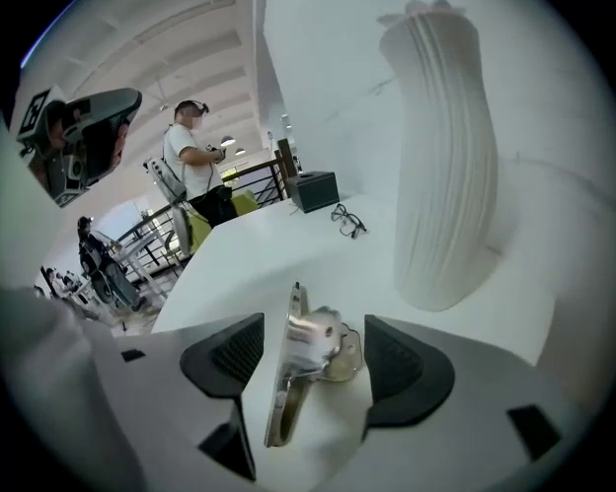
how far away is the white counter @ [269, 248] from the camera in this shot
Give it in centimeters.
33.2
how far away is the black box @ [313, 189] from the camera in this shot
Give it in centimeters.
42.5
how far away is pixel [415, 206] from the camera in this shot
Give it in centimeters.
10.7
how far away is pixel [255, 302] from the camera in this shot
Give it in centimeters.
21.2
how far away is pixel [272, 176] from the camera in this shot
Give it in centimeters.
216.0
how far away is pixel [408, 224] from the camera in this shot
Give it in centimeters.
11.9
